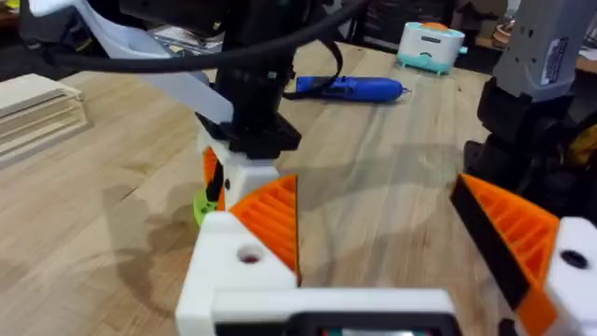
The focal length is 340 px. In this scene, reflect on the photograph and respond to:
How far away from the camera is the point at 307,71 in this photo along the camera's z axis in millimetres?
746

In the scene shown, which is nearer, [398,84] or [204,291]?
[204,291]

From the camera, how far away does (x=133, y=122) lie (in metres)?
0.519

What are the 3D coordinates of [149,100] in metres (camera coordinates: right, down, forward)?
(-0.249, -0.121, 0.579)

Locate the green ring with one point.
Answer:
(201,206)

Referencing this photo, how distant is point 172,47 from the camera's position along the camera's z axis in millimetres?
707

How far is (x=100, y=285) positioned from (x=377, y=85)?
1.733 ft

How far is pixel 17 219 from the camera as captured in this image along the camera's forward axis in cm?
35.2

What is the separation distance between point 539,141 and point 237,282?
40.9cm

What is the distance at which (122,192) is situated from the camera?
39.8cm

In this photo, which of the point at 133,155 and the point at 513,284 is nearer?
the point at 513,284

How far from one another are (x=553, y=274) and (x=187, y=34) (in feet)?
2.554

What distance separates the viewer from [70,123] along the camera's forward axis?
48.2cm

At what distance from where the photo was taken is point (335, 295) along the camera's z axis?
0.102 m

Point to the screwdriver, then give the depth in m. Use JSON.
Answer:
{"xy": [350, 89], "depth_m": 0.624}

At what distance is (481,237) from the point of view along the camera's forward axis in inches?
6.53

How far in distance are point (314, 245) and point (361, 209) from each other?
0.279 feet

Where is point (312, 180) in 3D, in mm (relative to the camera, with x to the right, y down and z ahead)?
(23, 12, 450)

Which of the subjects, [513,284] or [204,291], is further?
[513,284]
